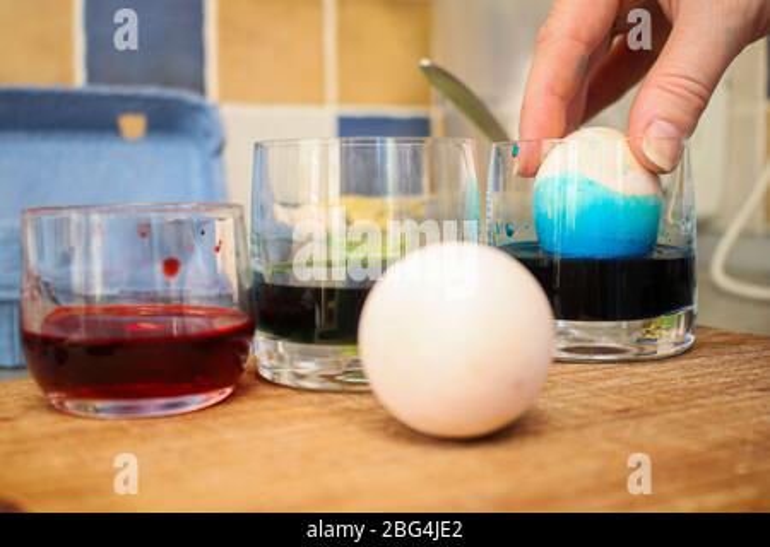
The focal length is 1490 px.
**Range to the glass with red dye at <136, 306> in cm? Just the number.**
47.0

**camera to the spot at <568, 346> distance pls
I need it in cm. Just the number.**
55.5

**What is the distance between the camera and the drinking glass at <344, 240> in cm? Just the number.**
49.4

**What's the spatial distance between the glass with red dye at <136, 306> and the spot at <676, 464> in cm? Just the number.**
17.4

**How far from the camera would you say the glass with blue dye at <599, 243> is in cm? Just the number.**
54.1

